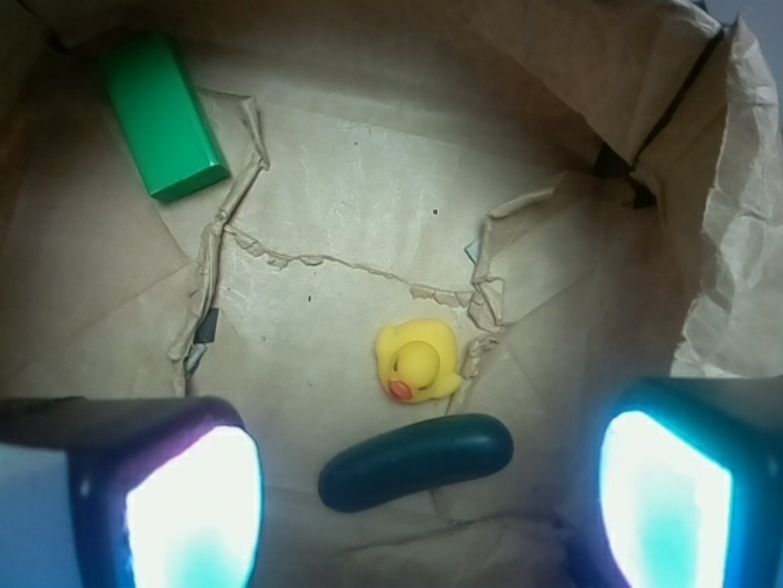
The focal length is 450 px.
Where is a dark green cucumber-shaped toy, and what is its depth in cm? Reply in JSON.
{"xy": [417, 462], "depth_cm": 15.7}
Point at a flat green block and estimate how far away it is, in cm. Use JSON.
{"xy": [163, 118], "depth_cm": 17.0}
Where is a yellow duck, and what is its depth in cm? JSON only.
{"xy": [417, 363], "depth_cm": 16.1}
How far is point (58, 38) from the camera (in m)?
0.164
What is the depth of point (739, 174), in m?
0.088
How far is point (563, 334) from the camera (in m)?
0.189
